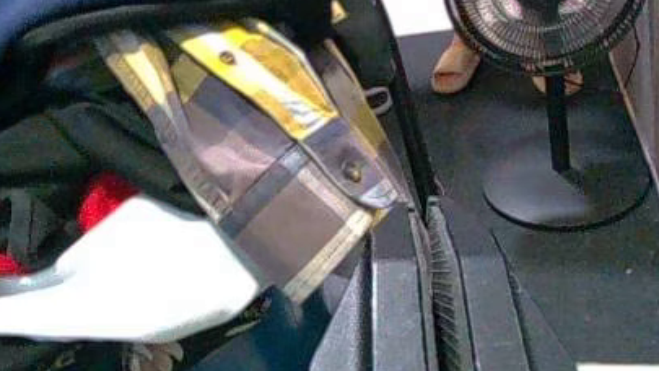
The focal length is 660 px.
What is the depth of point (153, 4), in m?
0.345
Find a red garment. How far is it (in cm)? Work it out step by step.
Position in the image: (109, 191)
Edge pixels: (78, 215), (121, 180)
Span in pixels = √((121 − 78)² + (215 − 180)²) = 55 px
Real span ≈ 2.6 cm
Depth = focal length × real span / span in pixels = 660 × 2.6 / 55 = 31.2 cm
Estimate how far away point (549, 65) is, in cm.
111.6
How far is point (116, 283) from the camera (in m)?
0.290
